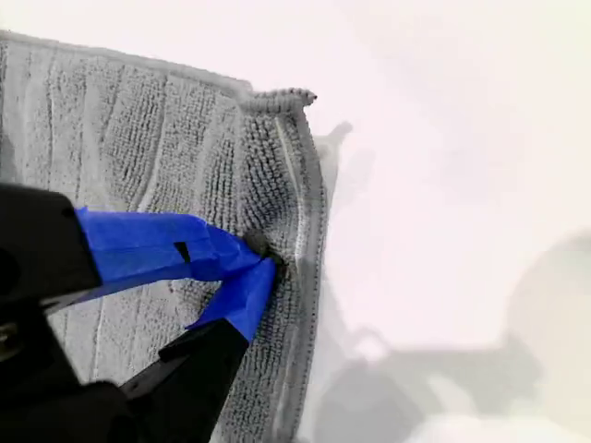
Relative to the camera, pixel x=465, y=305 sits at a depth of 10.4 centimeters.
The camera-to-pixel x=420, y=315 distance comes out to 11.0 centimeters.
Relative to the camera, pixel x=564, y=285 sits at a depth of 9.1 centimeters.
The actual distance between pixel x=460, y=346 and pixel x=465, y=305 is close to 1.1 centimeters.
